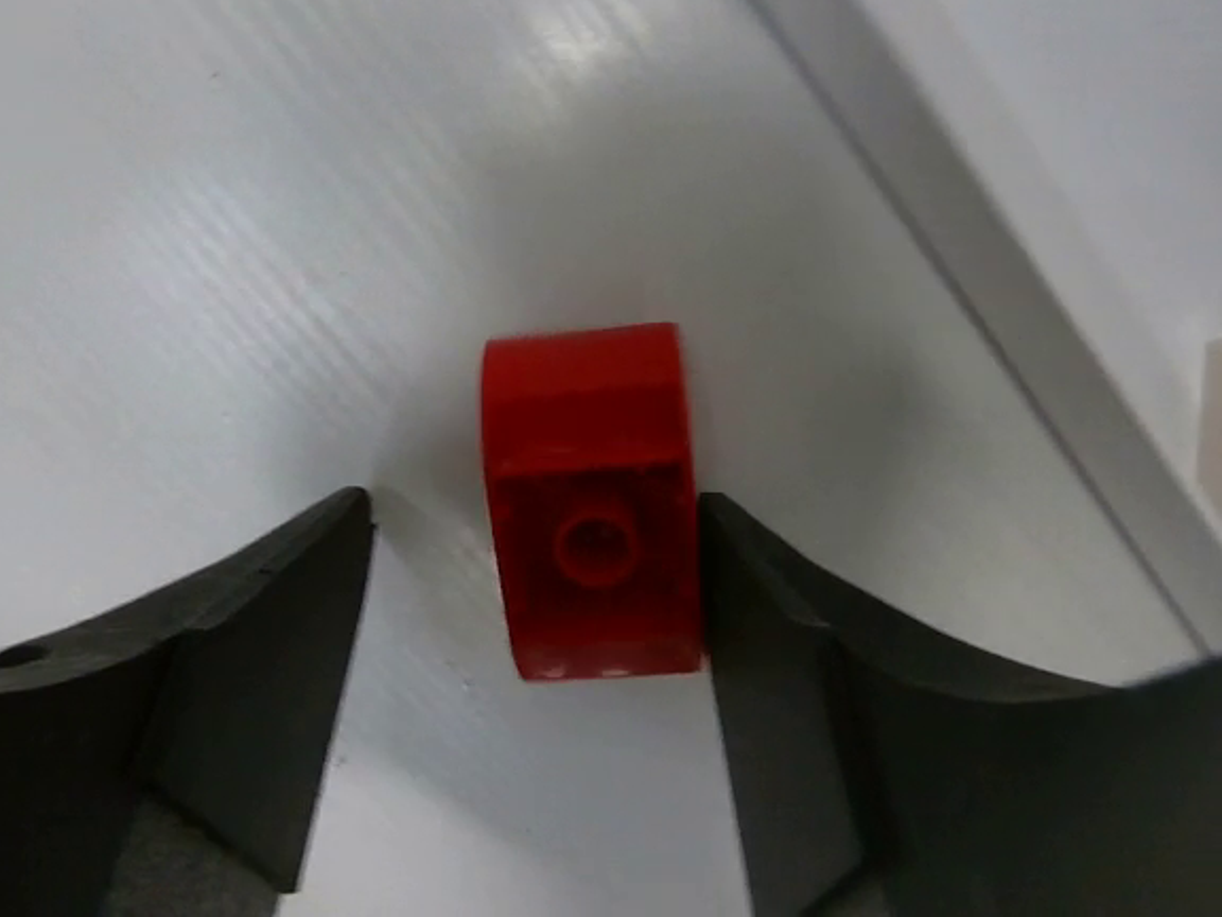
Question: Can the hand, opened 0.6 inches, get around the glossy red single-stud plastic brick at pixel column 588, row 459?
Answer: nope

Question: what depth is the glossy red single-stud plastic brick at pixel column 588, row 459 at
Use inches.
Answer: It's roughly 4.7 inches from the lens.

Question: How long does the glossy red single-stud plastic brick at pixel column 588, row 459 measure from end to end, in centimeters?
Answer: It comes to about 5.5 centimeters.

